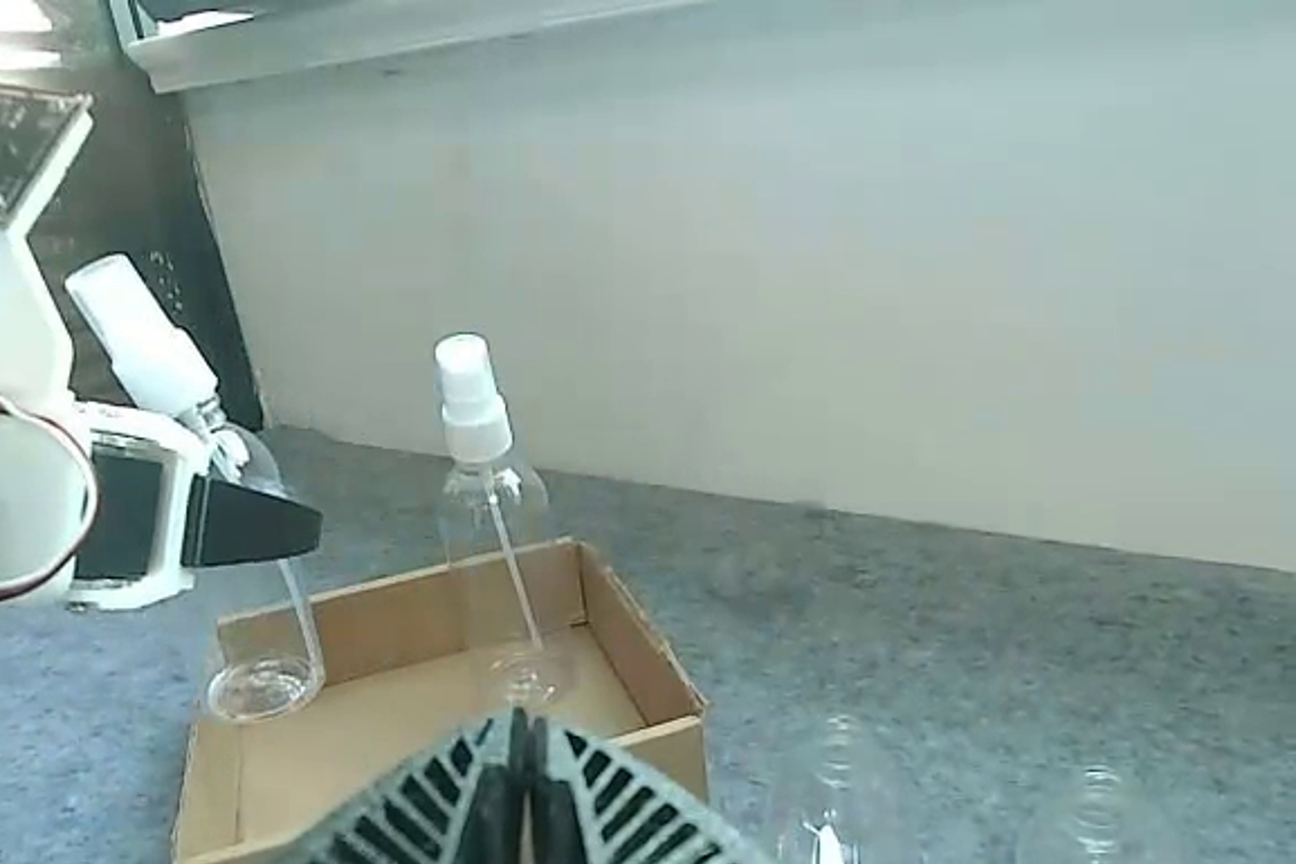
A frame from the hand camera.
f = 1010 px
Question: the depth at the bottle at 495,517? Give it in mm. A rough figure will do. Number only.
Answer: 360

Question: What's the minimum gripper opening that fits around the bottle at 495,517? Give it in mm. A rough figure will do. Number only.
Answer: 40

